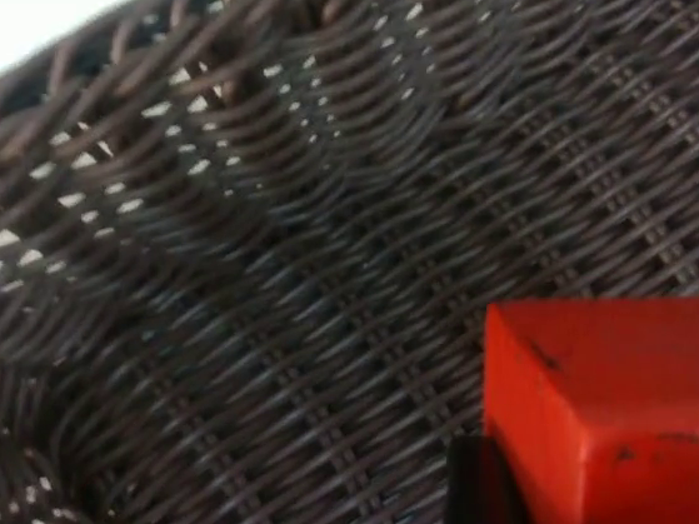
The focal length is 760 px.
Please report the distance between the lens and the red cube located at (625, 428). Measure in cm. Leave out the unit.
7.3
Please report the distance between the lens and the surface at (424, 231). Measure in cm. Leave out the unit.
17.9
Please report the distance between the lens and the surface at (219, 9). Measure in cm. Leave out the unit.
13.3
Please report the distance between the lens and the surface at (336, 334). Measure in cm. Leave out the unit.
17.4
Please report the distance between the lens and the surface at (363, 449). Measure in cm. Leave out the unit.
16.8
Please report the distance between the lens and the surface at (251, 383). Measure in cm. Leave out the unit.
17.2
